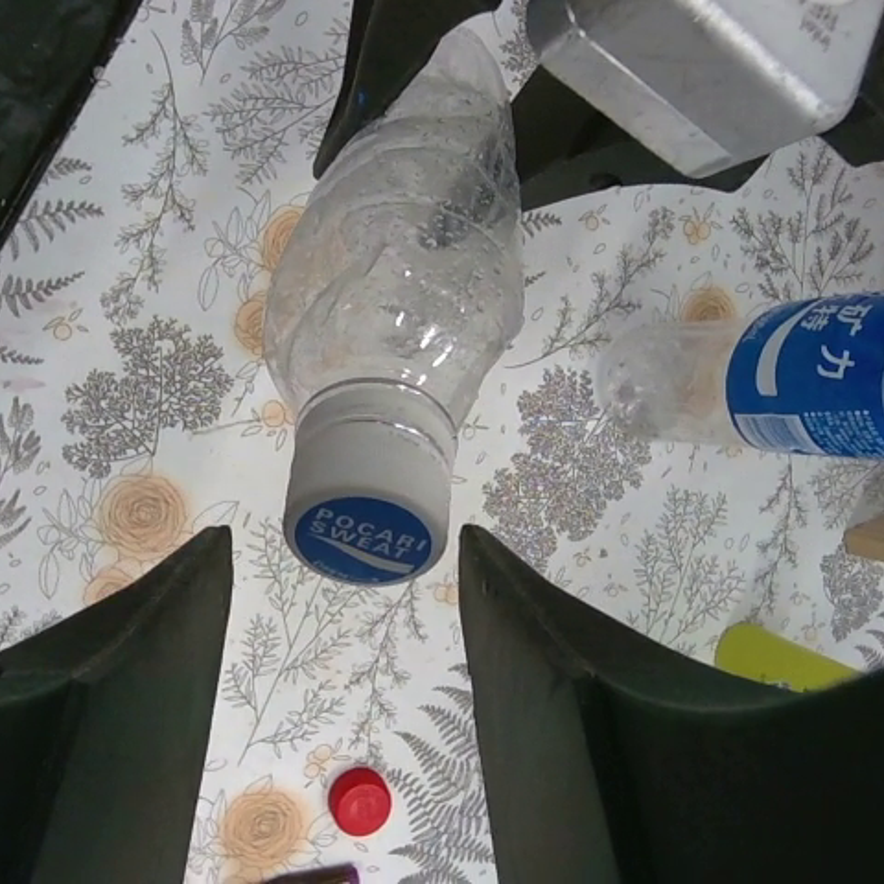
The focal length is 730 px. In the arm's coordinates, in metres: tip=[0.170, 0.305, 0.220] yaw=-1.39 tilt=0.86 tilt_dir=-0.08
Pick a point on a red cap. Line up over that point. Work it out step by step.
Red cap: at (360, 796)
Spot straight below the gripper: (343, 543)
Gap right in the picture ≈ 0.066 m
Gap up in the picture ≈ -0.170 m
Picture right, in the arm's axes = (cos(yaw), sin(yaw)) = (cos(-1.39), sin(-1.39)) = (0.180, -0.984)
Picture up, in the arm's axes = (-sin(yaw), cos(yaw)) = (0.984, 0.180)
Move = gap right × picture right + gap up × picture up = 0.066 × (0.180, -0.984) + (-0.170) × (0.984, 0.180) = (-0.155, -0.096) m
New position = tip + move = (0.170, 0.305) + (-0.155, -0.096) = (0.015, 0.209) m
Distance to move = √((-0.155)² + (-0.096)²) = 0.182 m
Lined up already (within 0.02 m)? 0.182 ≥ 0.02, so no
